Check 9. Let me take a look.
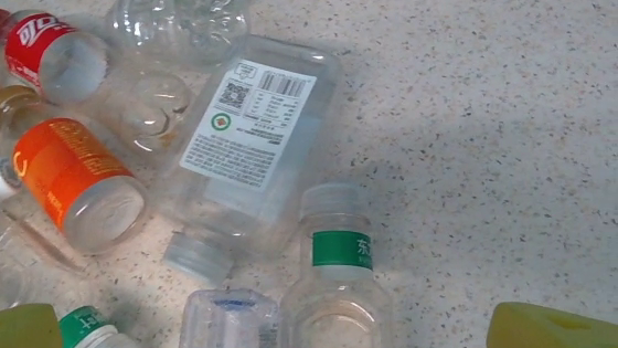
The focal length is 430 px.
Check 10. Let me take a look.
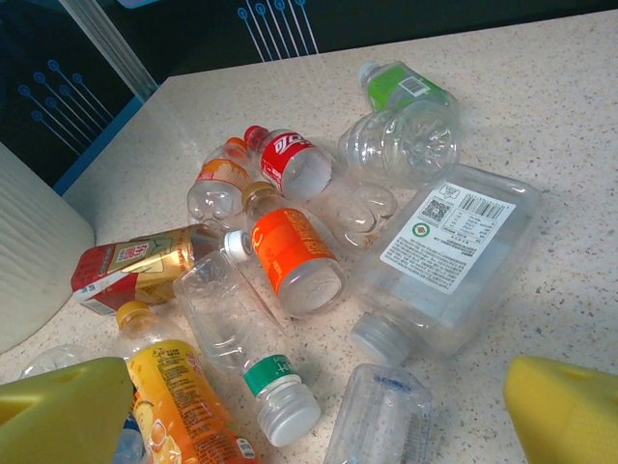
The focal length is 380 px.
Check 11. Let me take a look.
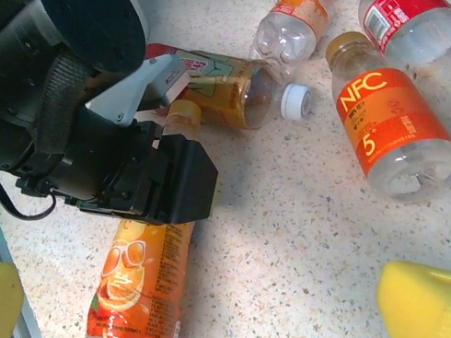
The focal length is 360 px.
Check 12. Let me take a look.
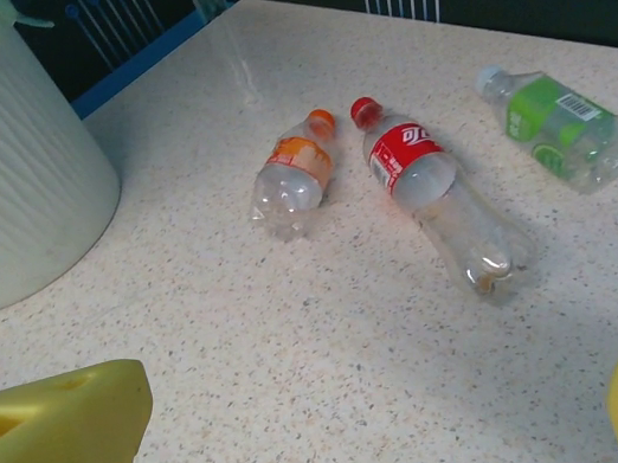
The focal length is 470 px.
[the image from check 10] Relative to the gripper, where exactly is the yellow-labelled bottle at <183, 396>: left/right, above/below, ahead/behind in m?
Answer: left 0.090, down 0.144, forward 0.117
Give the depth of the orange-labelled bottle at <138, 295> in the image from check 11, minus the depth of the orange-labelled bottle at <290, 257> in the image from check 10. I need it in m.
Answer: -0.068
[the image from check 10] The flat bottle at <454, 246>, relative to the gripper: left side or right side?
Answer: right
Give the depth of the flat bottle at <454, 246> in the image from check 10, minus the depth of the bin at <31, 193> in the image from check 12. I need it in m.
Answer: -0.130
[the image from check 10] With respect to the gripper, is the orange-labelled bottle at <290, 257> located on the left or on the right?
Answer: left
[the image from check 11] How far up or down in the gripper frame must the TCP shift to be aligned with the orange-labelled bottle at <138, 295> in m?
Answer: down 0.114
